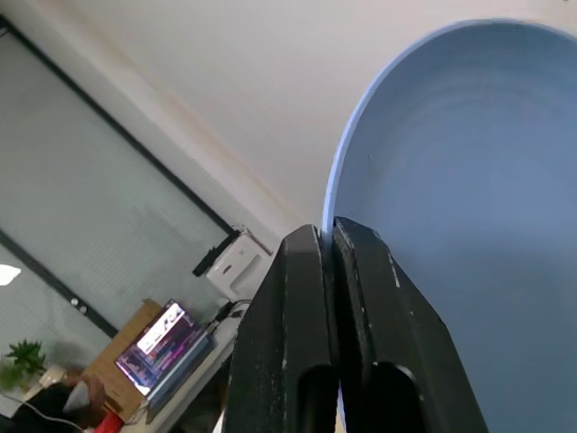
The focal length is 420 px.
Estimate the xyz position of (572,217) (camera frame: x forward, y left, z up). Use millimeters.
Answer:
(149, -101, 0)

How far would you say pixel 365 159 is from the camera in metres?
0.119

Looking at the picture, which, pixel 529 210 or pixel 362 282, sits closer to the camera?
pixel 362 282

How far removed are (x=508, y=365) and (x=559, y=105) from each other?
0.095 metres

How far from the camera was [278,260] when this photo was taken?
0.079m

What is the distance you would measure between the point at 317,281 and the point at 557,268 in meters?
0.107

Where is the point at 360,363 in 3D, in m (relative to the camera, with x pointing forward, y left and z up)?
(0.064, -0.011, -0.022)

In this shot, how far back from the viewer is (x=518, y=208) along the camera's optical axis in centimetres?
14.2

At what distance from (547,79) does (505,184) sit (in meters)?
0.042

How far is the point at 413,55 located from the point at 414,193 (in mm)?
41

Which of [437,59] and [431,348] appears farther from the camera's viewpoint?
[437,59]

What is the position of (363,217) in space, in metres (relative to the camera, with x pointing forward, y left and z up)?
(0.118, -0.021, 0.000)

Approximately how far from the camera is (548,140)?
0.150 metres

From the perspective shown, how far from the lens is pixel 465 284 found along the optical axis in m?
0.126

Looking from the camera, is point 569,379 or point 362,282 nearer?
point 362,282

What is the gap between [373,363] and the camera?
0.201ft

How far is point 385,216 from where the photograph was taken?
0.405 ft

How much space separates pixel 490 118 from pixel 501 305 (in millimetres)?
63

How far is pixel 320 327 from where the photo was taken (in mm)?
65

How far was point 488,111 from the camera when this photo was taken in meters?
0.142

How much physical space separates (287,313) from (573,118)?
0.144 m
